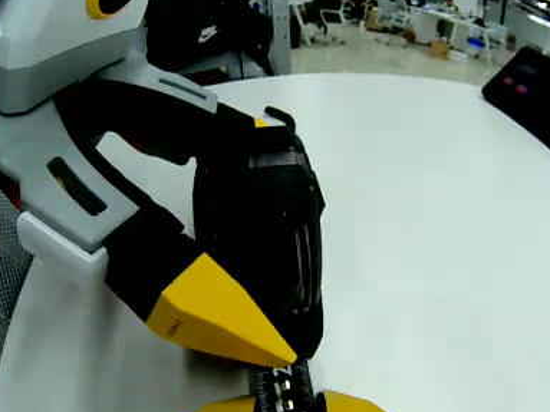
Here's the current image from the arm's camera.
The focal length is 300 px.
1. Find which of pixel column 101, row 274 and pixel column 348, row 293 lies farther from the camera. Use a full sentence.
Between pixel column 101, row 274 and pixel column 348, row 293, the one lying at greater depth is pixel column 348, row 293.
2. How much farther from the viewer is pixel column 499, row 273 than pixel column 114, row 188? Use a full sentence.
Subtracting the depth of pixel column 114, row 188 from that of pixel column 499, row 273 gives 5.9 cm.
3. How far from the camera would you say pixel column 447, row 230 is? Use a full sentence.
From the viewpoint of this photo, pixel column 447, row 230 is 18.2 cm away.
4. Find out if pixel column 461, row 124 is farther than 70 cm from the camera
No.
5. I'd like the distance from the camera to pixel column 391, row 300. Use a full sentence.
The camera sees pixel column 391, row 300 at a depth of 14.8 cm.
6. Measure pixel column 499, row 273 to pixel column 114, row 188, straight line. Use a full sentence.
The distance separating pixel column 499, row 273 and pixel column 114, row 188 is roughly 21.1 cm.
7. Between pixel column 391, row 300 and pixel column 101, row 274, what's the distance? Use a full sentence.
The real-world distance between pixel column 391, row 300 and pixel column 101, row 274 is approximately 13.7 cm.
